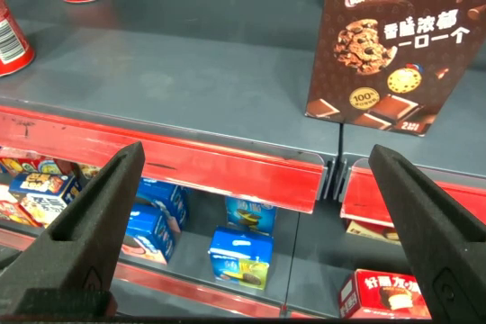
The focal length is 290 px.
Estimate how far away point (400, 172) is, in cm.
10.4
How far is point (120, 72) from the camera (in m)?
0.29
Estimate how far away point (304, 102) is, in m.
0.25
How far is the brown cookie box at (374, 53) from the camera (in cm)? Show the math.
Actual size ≈ 8.8 cm
Opposite edges: (317, 44), (466, 68)
Size in the image = √((466 - 317)² + (68 - 44)²) = 151 px
Distance from the camera = focal length × actual size / size in the image = 290 × 8.8 / 151 = 16.9 cm
